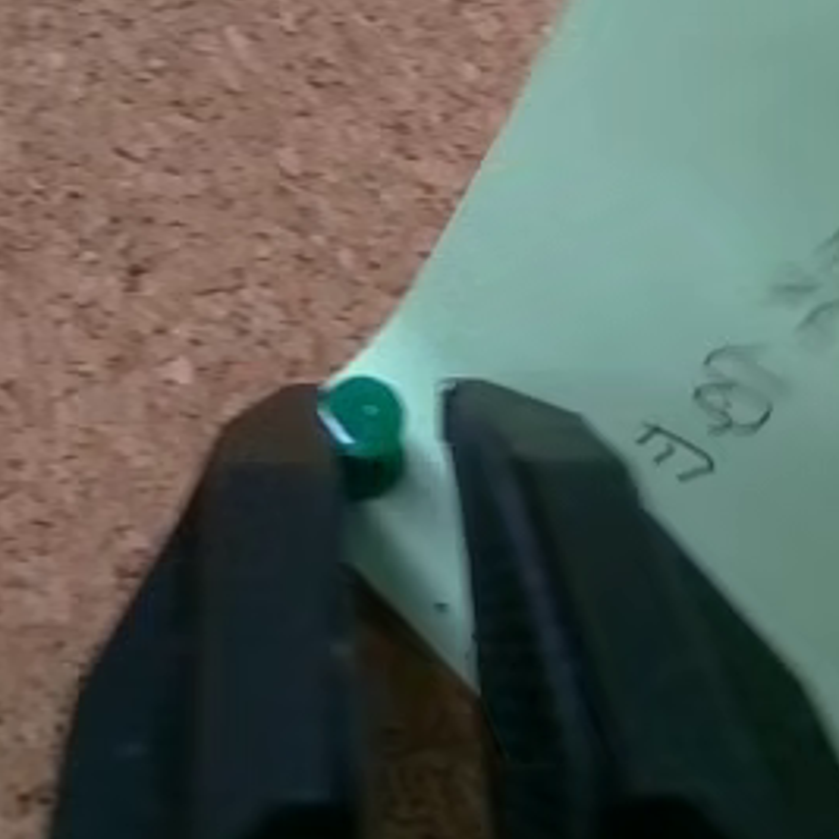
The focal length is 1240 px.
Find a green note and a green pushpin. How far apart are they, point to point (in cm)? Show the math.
Green note: at (831, 388), depth: about 8.2 cm
Green pushpin: at (366, 416), depth: about 10.1 cm
Difference across the image: about 3.0 cm
Depth difference = 10.1 - 8.2 = 1.9 cm
Distance = sqrt(difference across the image^2 + depth difference^2) = sqrt(3.0^2 + 1.9^2) = 3.6 cm
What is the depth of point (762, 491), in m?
0.087
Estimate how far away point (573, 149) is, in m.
0.098
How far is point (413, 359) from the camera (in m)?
0.110
